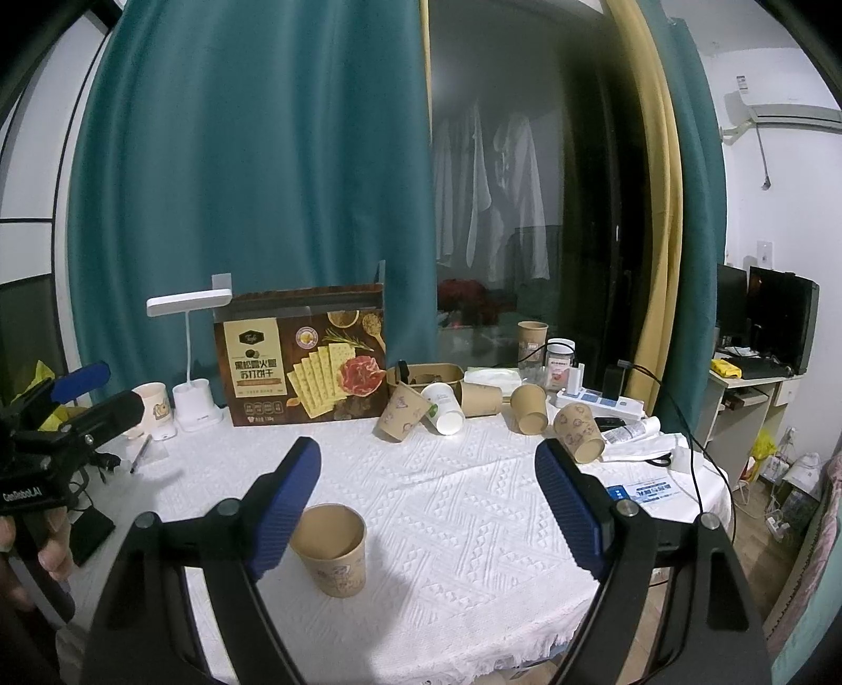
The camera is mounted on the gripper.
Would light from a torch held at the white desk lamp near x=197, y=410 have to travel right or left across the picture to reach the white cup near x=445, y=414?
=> right
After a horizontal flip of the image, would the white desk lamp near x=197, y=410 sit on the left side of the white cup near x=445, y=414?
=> no
